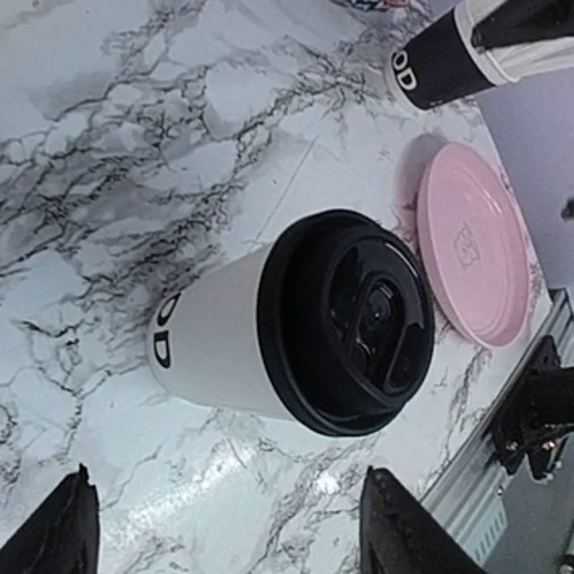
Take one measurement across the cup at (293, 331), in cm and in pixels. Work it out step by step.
Real span ≈ 7.8 cm
Edge pixels: (250, 255), (353, 436)
Apparent span = √((353 - 250)² + (436 - 255)²) = 208 px
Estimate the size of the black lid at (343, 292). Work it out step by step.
Real span ≈ 8.4 cm
Edge pixels: (338, 210), (354, 434)
Apparent span = √((354 - 338)² + (434 - 210)²) = 225 px
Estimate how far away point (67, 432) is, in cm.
23.9
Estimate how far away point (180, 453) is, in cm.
27.0
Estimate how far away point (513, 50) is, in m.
0.391
